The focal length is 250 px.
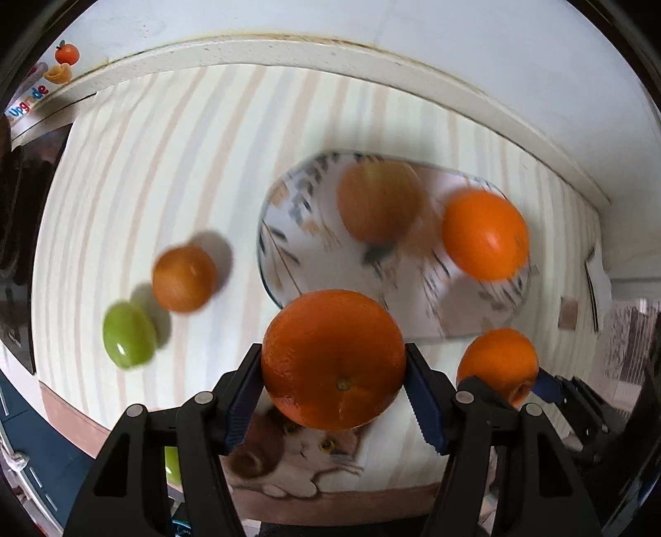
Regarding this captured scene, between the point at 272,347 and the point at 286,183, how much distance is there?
0.14 meters

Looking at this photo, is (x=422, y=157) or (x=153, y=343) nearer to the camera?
(x=153, y=343)

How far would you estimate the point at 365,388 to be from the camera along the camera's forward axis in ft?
0.28

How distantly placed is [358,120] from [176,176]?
0.20 metres

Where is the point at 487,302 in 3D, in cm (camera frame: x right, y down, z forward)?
(16.3, 2.3, 23.0)

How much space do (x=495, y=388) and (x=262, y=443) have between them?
0.17 m

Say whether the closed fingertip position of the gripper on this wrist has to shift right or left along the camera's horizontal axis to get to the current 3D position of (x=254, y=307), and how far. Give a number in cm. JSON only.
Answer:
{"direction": "left", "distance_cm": 6.7}

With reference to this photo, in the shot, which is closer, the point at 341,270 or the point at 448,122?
the point at 341,270

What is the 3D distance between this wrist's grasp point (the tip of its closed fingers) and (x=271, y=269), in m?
0.09

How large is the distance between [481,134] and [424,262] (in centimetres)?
20.9

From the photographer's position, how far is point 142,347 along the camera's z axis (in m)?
0.16

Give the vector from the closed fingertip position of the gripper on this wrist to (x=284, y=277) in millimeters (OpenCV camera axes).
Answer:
(-37, -37, 65)

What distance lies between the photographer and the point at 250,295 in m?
0.21

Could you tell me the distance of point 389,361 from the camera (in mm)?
92

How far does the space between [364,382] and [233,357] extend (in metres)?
0.16

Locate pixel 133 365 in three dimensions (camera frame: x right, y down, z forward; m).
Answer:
(-0.168, 0.072, 0.156)

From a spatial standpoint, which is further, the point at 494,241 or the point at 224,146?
the point at 224,146

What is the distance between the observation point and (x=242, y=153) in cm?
21.1

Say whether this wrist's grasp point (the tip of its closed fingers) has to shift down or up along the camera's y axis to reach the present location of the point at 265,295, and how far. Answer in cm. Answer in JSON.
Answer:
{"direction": "up", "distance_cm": 2.2}

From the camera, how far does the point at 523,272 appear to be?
0.22 m

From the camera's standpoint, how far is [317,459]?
213 mm

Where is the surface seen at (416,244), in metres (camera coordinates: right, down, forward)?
(0.078, -0.033, 0.224)

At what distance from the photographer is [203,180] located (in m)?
0.21

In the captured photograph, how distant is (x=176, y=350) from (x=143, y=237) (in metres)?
0.12

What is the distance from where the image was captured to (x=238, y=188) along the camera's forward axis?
0.21 meters
